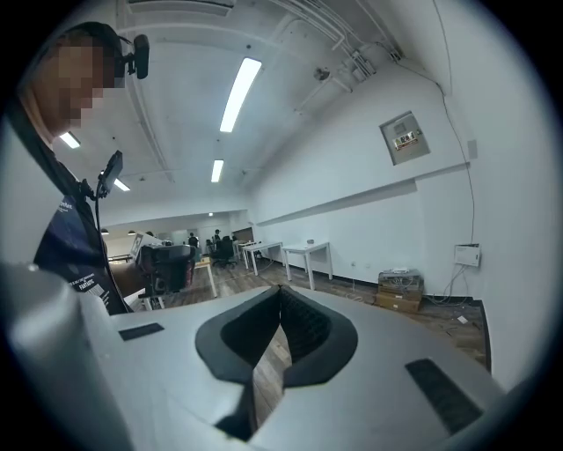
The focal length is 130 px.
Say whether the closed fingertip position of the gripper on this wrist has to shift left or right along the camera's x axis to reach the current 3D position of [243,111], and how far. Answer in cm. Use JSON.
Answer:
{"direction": "left", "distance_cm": 70.4}

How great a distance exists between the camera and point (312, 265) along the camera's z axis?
3.050 meters

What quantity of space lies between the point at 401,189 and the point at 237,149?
11.659 ft

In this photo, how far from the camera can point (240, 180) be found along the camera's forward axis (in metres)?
4.785

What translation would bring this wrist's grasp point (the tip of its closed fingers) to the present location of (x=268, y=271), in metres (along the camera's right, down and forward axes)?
(-0.369, 1.403, 3.666)

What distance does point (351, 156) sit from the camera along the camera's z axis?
1.754m

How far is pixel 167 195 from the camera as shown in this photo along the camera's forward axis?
3862 millimetres

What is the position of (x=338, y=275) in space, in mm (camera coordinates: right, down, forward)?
(1138, 1058, 2438)

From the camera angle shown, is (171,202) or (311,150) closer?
(311,150)

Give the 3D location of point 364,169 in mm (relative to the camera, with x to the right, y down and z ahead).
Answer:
(1181, -752, 1632)

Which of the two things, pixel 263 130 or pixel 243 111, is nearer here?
pixel 243 111

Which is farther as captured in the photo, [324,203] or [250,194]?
[250,194]

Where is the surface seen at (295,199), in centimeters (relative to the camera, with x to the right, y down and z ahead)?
(31.7, -53.4, 303.5)

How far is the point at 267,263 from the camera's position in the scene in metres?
4.589

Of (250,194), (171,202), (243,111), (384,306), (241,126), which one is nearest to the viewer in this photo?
(384,306)

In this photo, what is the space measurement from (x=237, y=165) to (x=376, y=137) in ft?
11.984

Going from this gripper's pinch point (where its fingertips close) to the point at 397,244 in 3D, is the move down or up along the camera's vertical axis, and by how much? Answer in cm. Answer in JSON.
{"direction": "down", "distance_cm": 25.1}

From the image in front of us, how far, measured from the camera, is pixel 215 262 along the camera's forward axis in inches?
215.48

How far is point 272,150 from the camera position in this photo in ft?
10.862

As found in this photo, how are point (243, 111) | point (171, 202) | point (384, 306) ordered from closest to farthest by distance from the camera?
point (384, 306) → point (243, 111) → point (171, 202)

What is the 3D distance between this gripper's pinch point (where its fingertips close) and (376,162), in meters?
2.060

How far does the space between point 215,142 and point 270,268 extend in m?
3.850

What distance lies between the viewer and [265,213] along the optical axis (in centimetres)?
445.9

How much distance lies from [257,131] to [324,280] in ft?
11.545

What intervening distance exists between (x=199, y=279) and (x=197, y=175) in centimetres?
349.7

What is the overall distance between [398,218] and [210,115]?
3555 mm

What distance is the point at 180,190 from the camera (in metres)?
4.115
